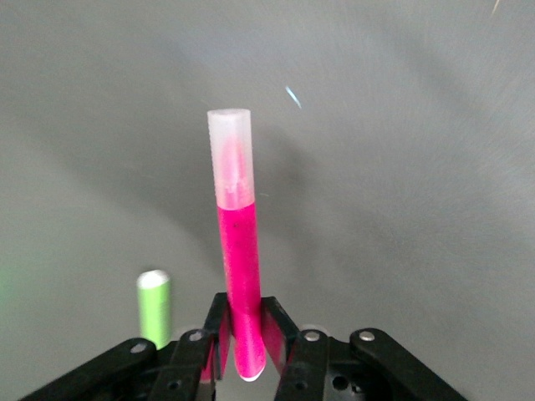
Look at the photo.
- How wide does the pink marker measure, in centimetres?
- Around 1.4 centimeters
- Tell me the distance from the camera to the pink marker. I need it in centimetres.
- Around 10.9 centimeters
